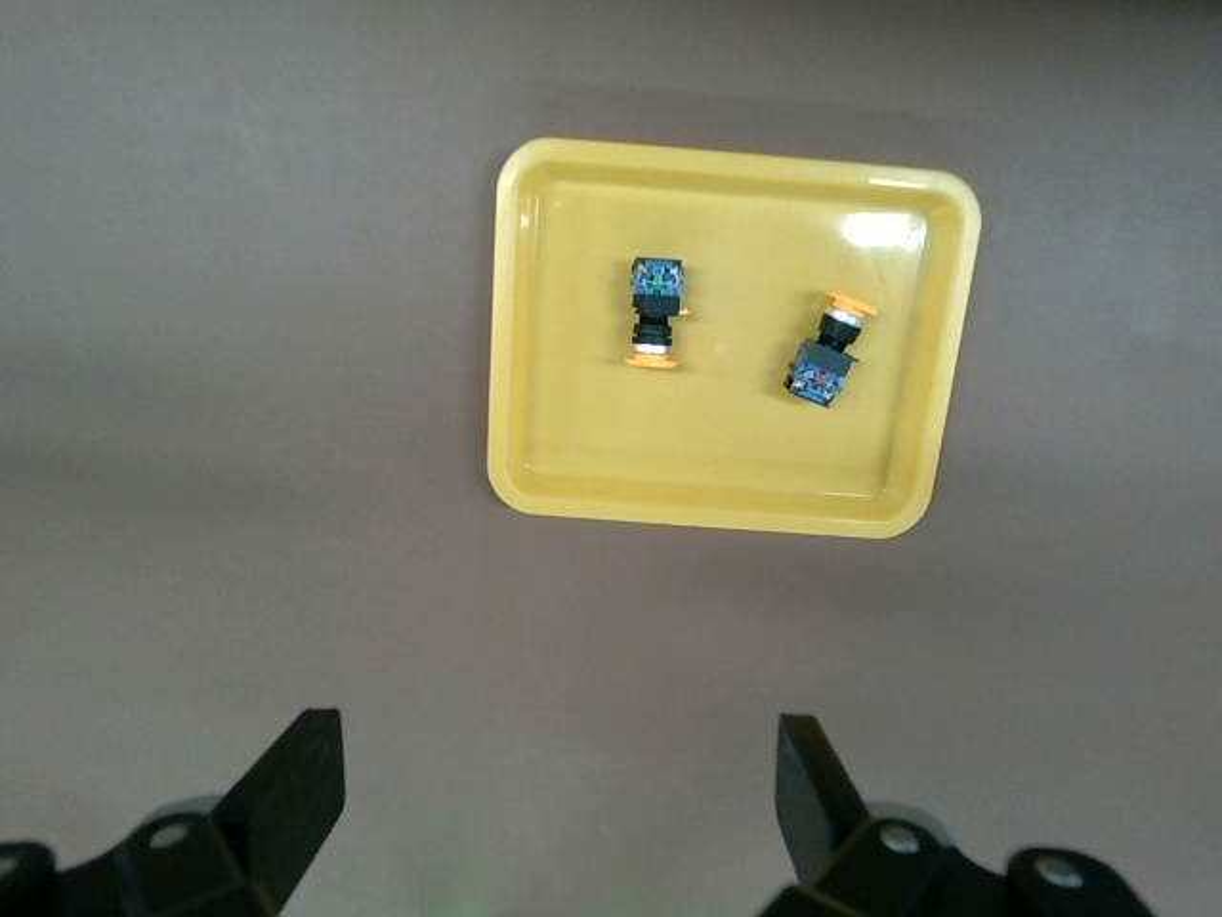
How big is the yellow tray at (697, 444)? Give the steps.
Physical span ≈ 33.5 cm
Edges: (492, 322), (955, 359)
Span in pixels = √((955 - 492)² + (359 - 322)²) = 464 px
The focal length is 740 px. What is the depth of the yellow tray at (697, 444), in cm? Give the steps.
Depth = focal length · physical span / span in pixels = 740 · 33.5 / 464 = 53.4 cm
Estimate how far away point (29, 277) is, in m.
0.541
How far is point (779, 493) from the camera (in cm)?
58.1
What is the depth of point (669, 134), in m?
0.520
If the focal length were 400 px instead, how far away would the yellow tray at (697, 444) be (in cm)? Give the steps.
Depth = focal length · physical span / span in pixels = 400 · 33.5 / 464 = 28.9 cm
